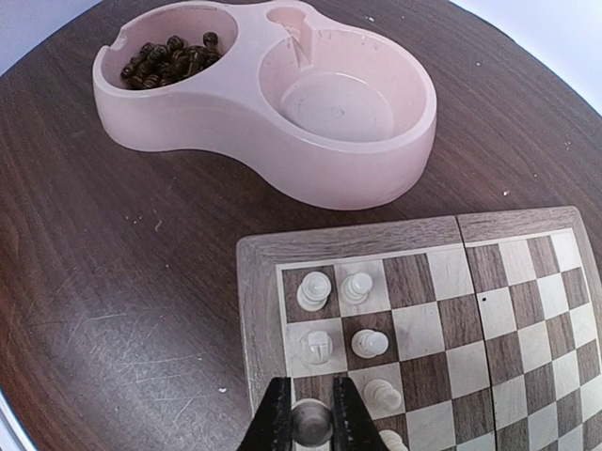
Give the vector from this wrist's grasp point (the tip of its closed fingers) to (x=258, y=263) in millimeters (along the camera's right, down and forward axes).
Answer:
(-29, -31, 88)

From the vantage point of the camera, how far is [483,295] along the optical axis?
0.179m

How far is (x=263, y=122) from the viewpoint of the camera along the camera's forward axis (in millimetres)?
192

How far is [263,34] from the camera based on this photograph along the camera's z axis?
0.223 m

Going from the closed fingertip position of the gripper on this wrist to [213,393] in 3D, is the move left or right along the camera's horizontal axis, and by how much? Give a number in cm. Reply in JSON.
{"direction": "left", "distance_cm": 5.8}

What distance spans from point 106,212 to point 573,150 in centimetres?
47.1

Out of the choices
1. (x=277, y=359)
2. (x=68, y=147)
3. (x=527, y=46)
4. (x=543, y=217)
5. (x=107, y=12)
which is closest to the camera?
(x=277, y=359)

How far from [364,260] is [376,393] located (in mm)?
77

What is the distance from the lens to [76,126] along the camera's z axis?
0.795 ft

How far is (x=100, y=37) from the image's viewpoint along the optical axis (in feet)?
0.981

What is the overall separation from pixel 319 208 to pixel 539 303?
0.175m

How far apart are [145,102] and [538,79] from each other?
1.491 ft

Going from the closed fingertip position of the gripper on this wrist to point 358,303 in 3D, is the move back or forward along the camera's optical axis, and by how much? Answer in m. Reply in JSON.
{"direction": "forward", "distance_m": 0.080}

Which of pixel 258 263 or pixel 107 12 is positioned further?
pixel 107 12

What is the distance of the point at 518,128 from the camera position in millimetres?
274

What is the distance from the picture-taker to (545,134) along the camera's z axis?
27.6cm

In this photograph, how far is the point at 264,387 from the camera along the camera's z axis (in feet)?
0.507

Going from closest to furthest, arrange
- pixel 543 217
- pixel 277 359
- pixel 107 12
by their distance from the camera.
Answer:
1. pixel 277 359
2. pixel 543 217
3. pixel 107 12

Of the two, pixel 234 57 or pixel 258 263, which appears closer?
pixel 258 263

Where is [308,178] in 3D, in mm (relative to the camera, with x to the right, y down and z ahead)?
(2, -29, 203)

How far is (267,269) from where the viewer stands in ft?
0.589

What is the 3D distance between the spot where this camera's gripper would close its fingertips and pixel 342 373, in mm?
74

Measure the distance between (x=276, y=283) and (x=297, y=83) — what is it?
0.172m

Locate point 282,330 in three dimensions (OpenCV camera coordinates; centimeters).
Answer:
(-1.2, 5.8, 16.7)

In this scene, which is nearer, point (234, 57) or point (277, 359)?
point (277, 359)

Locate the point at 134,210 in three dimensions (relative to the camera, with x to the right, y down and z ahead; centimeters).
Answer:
(-12.7, -0.9, 21.4)

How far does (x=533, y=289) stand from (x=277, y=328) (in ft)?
0.581
